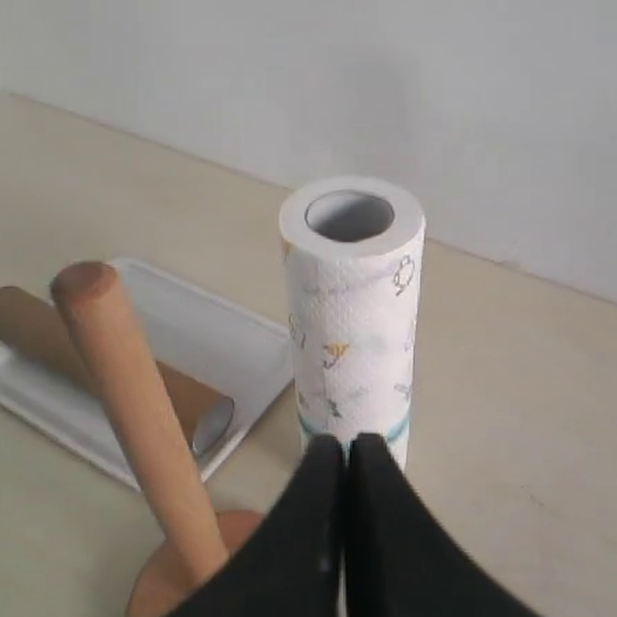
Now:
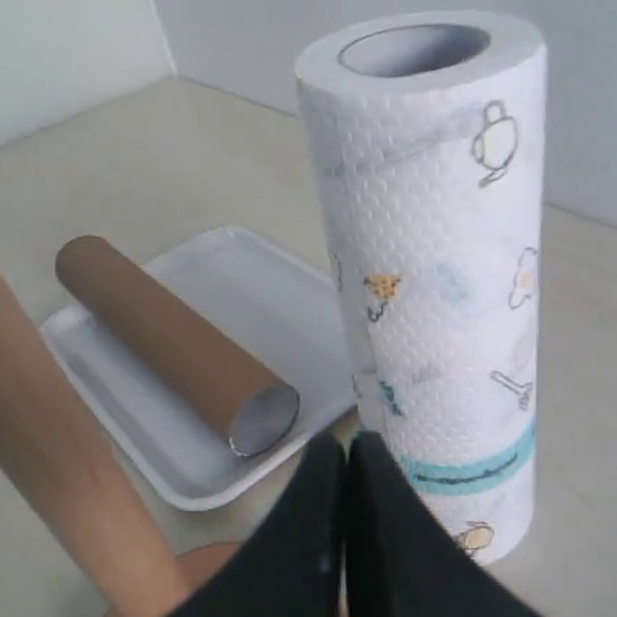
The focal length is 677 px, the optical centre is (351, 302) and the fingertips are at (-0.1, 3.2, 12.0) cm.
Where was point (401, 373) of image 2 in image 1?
[342, 394]
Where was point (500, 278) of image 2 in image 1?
[401, 337]
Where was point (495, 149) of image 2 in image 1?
[404, 277]
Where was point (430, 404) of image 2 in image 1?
[359, 408]
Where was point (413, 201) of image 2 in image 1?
[360, 307]
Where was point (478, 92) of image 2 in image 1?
[398, 254]
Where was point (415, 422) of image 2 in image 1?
[349, 419]
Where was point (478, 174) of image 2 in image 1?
[396, 290]
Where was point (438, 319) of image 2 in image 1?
[368, 363]
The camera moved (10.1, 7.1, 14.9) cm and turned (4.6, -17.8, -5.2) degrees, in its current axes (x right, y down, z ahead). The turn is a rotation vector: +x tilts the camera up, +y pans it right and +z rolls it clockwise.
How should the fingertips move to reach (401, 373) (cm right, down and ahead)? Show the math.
Same point in image 1: (342, 394)
Lens distortion: small
Without the rotation = (342, 394) rotated by (-4.6, 17.8, 5.2) degrees = (548, 465)
Shift in x = 548 − 401 = 147 px
Pixels from centre = 548 − 351 = 197 px
Depth = (focal length × move right − pixels from centre × move ahead) ÷ shift = (677 × 10.1 − 197 × 14.9) ÷ 147 = (6837.7 − 2935.3) ÷ 147 = 3902.4 ÷ 147 = 26.5 cm
Right of the camera = (x − centre x) × depth ÷ focal length = (401 − 351) × 26.5 ÷ 677 = 2.0 cm
Down from the camera = (y − centre y) × depth ÷ focal length = (373 − 302) × 26.5 ÷ 677 = 2.8 cm
From the fingertips = (right, down, depth) − fingertips = (2.0, 2.8, 26.5) − (-0.1, 3.2, 12.0) = (2.1, -0.4, 14.5) cm
Between the fingers? no
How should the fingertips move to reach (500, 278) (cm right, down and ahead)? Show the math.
Same point in image 1: (401, 337)
Lens distortion: small
Without the rotation = (401, 337) rotated by (-4.6, 17.8, 5.2) degrees = (620, 412)
Shift in y = 412 − 278 = 134 px
Pixels from centre = 412 − 302 = 110 px
Depth = (focal length × move down − pixels from centre × move ahead) ÷ shift = (677 × 7.1 − 110 × 14.9) ÷ 134 = (4806.7 − 1639) ÷ 134 = 3167.7 ÷ 134 = 23.6 cm
Right of the camera = (x − centre x) × depth ÷ focal length = (500 − 351) × 23.6 ÷ 677 = 5.2 cm
Down from the camera = (y − centre y) × depth ÷ focal length = (278 − 302) × 23.6 ÷ 677 = -0.8 cm
From the fingertips = (right, down, depth) − fingertips = (5.2, -0.8, 23.6) − (-0.1, 3.2, 12.0) = (5.3, -4.0, 11.6) cm
Between the fingers? no
